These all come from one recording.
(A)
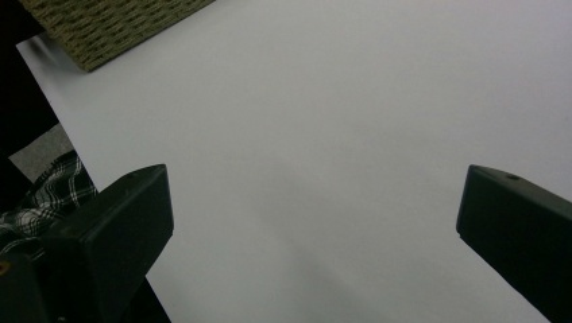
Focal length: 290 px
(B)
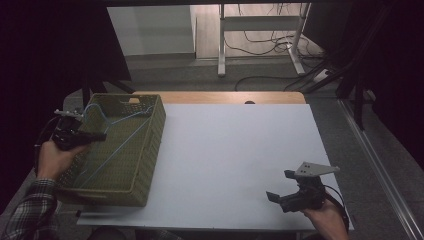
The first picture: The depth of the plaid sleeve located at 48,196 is 34.0 centimetres.
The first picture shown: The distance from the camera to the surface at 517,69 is 25.2 centimetres.
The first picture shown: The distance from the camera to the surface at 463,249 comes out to 18.0 centimetres.
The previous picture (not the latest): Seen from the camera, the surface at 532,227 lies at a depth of 7.0 centimetres.
